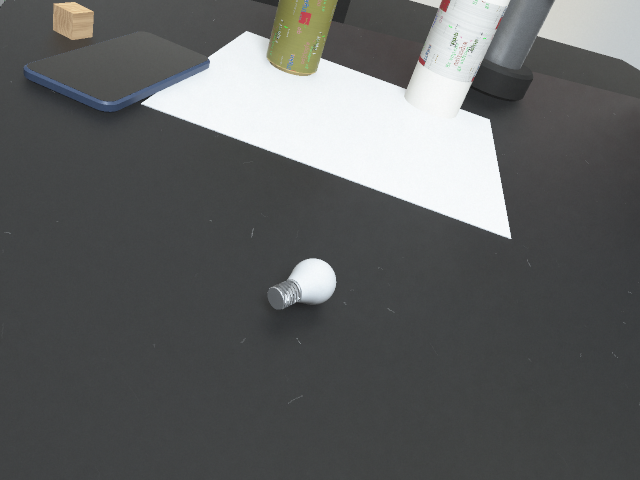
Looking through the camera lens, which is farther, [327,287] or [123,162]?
[123,162]

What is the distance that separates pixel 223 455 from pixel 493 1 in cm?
46.5

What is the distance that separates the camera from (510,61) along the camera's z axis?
680 millimetres

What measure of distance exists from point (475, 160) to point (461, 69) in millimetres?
102

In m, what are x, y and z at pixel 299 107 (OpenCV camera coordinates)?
(-0.018, -0.115, 0.481)

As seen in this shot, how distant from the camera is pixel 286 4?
1.669 ft

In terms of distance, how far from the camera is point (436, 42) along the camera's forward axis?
0.537 m

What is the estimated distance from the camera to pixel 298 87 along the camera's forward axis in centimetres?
51.9

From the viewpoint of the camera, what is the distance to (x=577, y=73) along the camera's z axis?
447.9 cm

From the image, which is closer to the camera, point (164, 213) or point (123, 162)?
point (164, 213)

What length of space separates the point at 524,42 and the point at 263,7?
329mm

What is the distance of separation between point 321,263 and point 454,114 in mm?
363

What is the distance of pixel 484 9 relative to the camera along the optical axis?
0.507 metres

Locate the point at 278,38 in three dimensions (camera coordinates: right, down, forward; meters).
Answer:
(-0.040, -0.192, 0.526)

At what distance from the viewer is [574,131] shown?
67.4cm

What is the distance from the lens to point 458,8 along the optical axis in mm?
513

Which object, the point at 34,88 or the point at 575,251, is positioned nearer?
the point at 34,88
